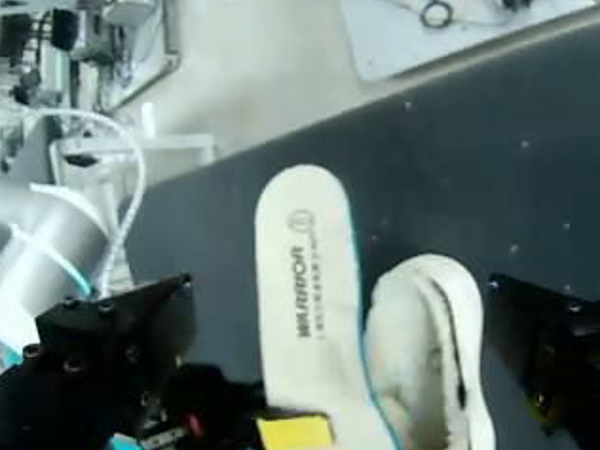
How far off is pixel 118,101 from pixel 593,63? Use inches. 90 inches.
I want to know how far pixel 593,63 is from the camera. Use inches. 8 inches.
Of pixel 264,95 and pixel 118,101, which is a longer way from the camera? Pixel 118,101.
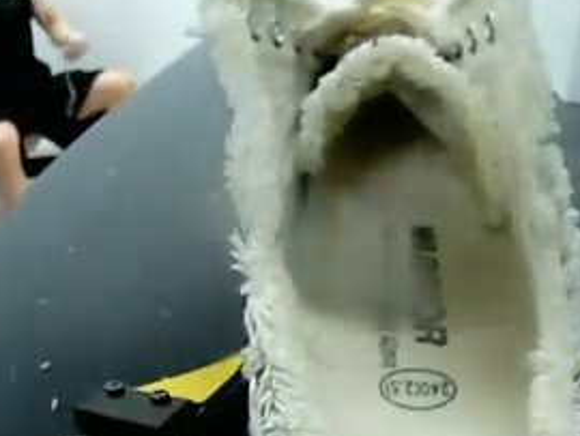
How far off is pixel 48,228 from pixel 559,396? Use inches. 9 inches.
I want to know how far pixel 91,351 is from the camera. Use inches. 6 inches.
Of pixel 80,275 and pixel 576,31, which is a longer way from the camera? Pixel 576,31.
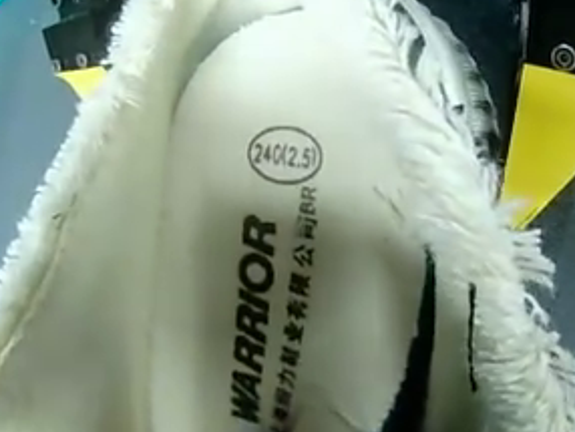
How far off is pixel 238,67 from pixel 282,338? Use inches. 2 inches.
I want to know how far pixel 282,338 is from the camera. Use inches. 3 inches.
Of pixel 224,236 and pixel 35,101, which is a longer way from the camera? Pixel 35,101.
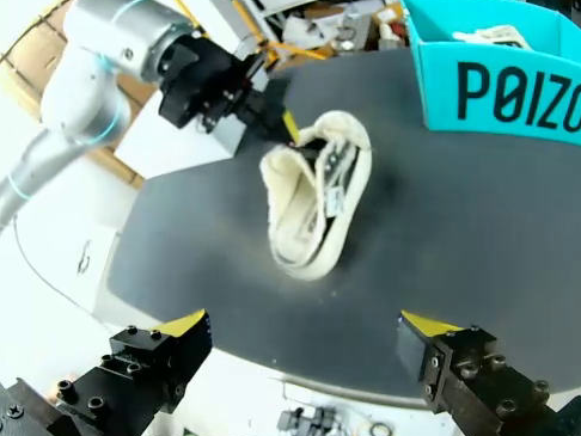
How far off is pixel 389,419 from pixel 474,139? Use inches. 35 inches.
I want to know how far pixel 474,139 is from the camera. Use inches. 12 inches.
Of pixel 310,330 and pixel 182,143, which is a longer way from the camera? Pixel 182,143.
